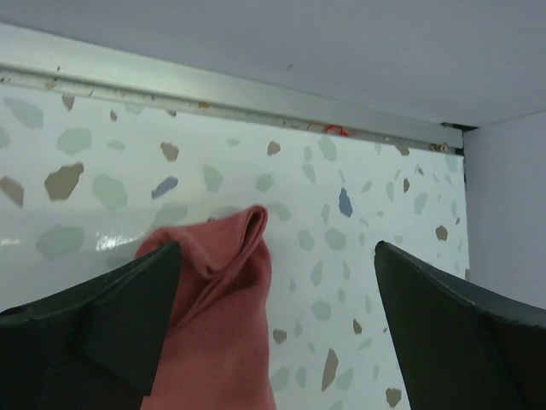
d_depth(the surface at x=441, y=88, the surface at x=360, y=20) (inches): 3.5
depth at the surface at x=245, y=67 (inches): 8.1
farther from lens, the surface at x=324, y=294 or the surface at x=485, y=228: surface at x=485, y=228
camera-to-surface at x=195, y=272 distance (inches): 6.8
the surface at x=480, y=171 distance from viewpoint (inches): 14.9
